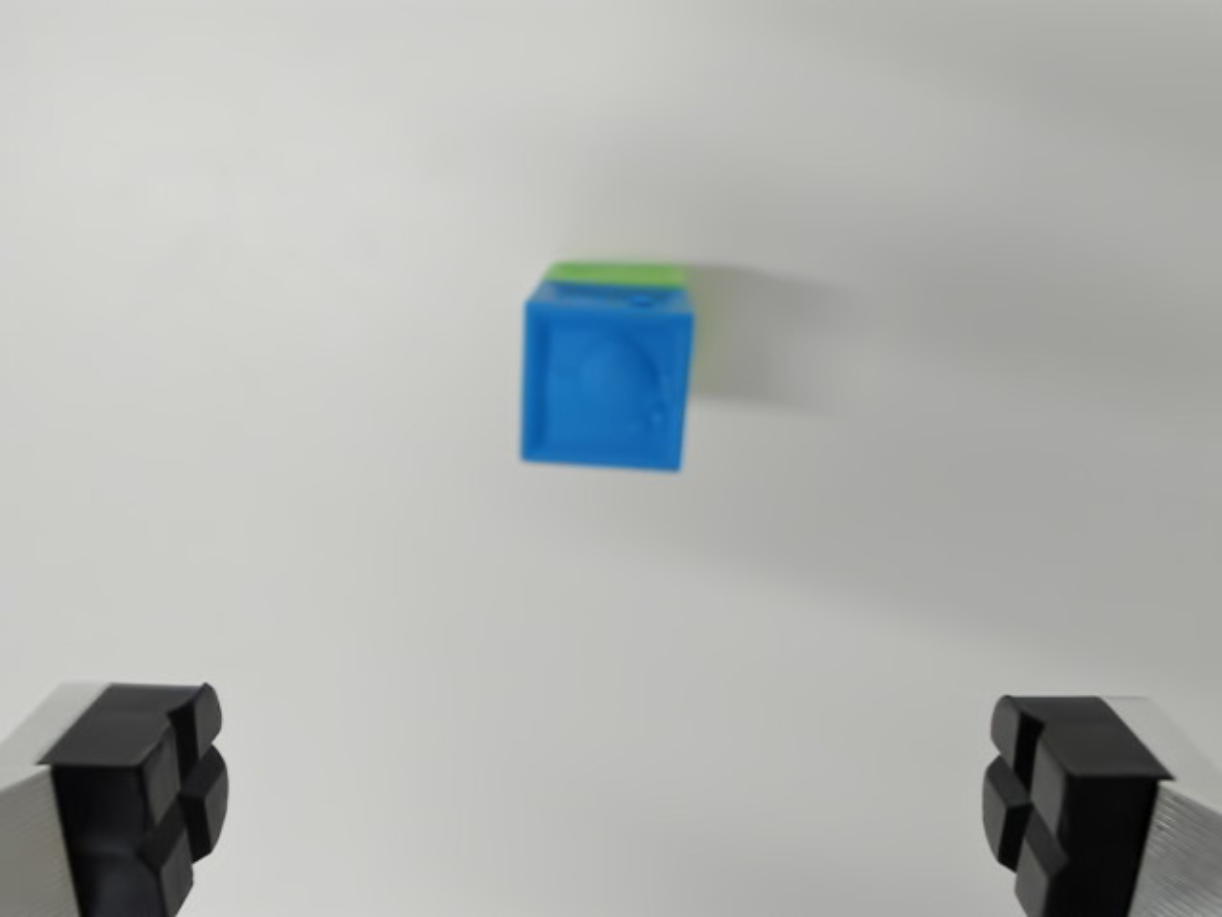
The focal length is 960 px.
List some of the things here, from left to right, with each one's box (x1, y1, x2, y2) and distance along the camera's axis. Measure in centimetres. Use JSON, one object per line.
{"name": "blue block", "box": [521, 281, 693, 470], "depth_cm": 31.3}
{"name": "green block", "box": [546, 262, 687, 288], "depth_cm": 36.9}

